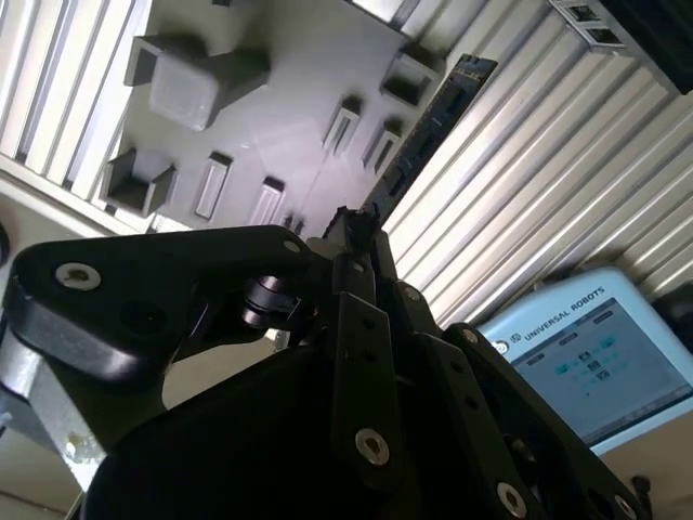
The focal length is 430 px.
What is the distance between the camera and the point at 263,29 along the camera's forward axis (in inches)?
11.91

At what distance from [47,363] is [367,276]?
0.250 feet

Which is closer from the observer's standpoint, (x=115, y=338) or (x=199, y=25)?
(x=115, y=338)

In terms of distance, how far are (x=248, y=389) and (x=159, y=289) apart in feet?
0.078

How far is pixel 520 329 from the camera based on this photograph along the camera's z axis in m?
0.388

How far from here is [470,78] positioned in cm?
13.5

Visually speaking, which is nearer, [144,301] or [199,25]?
[144,301]

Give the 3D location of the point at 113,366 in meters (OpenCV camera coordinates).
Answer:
(-0.035, 0.016, 0.064)

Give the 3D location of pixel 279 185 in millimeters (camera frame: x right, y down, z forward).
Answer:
(-54, -61, 355)

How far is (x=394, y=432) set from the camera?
0.224 ft

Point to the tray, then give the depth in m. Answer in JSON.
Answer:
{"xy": [272, 88], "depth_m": 0.321}

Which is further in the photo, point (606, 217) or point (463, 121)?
point (606, 217)

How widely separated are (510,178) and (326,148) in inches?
6.03

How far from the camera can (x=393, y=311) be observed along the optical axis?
11.9cm

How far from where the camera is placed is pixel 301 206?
0.366 m

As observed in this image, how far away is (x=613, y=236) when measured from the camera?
1.234 feet

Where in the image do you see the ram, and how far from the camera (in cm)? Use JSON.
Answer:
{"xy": [433, 120], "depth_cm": 14.4}

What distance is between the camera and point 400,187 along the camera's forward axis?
14.9 centimetres

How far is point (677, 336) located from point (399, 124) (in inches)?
13.29
